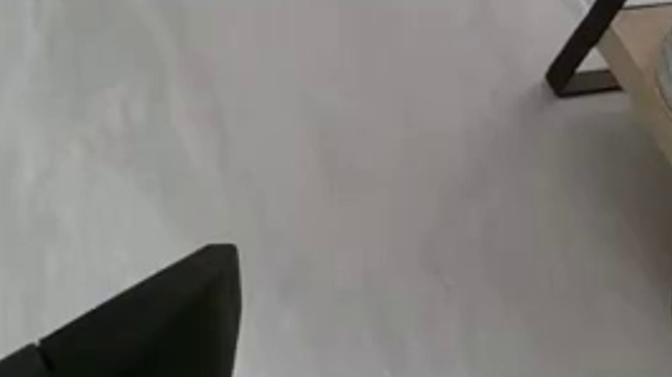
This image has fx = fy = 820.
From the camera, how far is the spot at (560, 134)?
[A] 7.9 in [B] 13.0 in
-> B
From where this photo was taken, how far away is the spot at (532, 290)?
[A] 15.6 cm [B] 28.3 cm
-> B
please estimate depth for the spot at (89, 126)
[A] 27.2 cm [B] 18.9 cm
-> A
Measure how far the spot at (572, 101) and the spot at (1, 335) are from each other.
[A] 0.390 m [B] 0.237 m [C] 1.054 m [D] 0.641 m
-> B
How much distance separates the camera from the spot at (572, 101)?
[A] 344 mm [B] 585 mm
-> A
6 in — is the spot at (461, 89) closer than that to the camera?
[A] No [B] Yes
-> A
